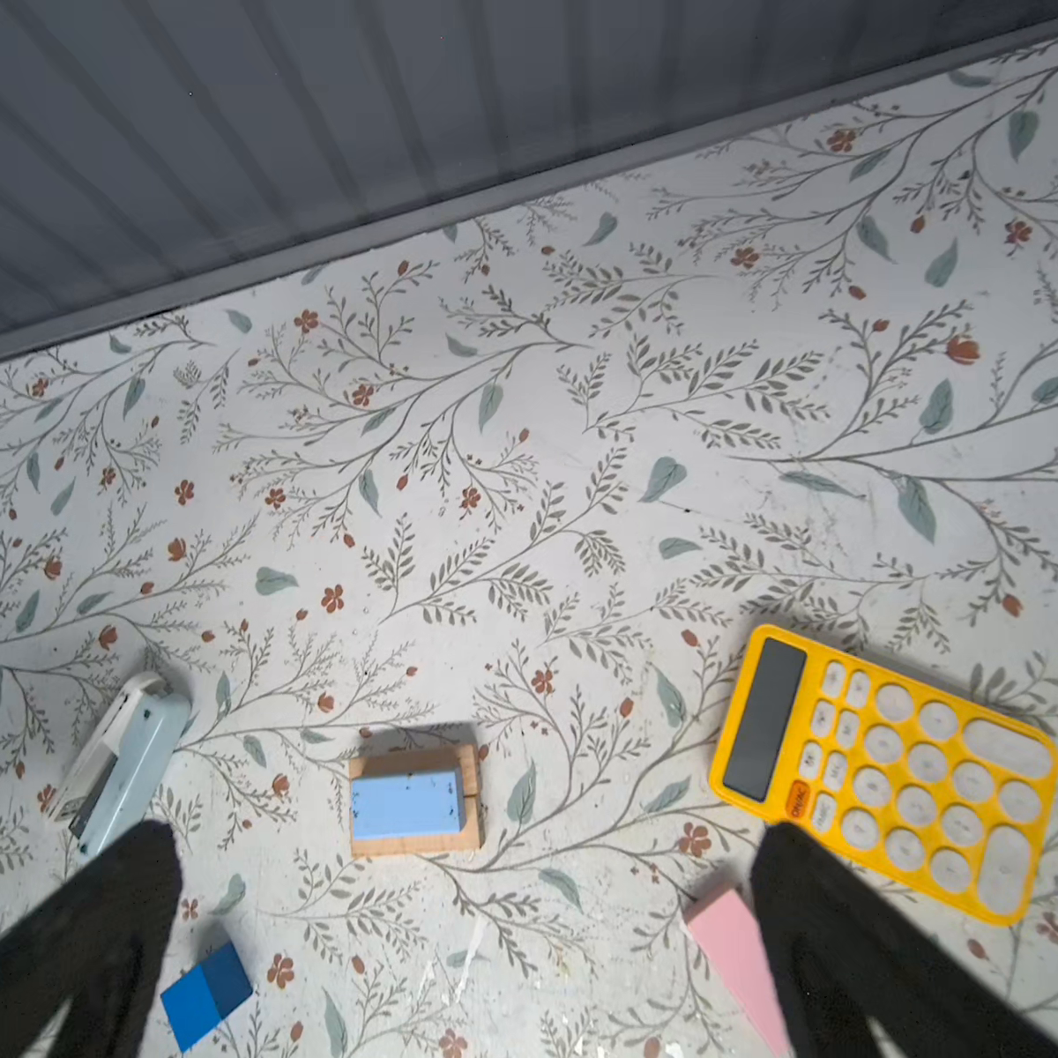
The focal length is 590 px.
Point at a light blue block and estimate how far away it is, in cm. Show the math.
Location: (400, 806)
Opposite edges: (353, 809), (462, 800)
Size in pixels = sqrt((462 - 353)**2 + (809 - 800)**2) = 109 px
True size ~ 6.1 cm
Depth = focal length * true size / size in pixels = 590 * 6.1 / 109 = 33.0 cm
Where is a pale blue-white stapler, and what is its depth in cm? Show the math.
Location: (118, 769)
Opposite edges: (85, 746), (155, 787)
Size in pixels = sqrt((155 - 85)**2 + (787 - 746)**2) = 81 px
True size ~ 4.9 cm
Depth = focal length * true size / size in pixels = 590 * 4.9 / 81 = 35.7 cm
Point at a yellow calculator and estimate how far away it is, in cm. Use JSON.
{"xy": [917, 780], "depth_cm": 28.1}
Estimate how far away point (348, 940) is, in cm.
33.7
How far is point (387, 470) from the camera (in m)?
0.40
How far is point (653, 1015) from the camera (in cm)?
29.5
